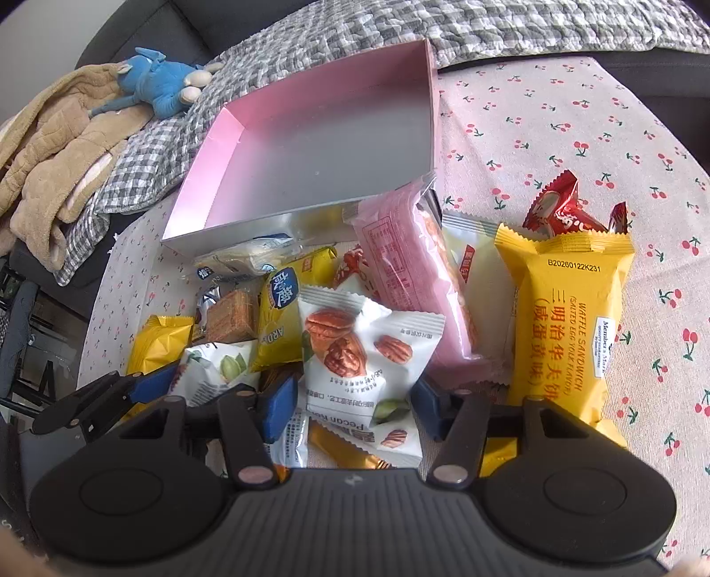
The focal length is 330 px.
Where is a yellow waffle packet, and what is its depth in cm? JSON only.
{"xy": [279, 321], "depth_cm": 19.9}
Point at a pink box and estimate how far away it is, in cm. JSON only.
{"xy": [344, 131], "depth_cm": 28.6}
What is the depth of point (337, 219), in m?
0.208
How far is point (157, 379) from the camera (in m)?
0.192
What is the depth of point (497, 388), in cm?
15.4
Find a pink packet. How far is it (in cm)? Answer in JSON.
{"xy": [408, 255], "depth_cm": 15.5}
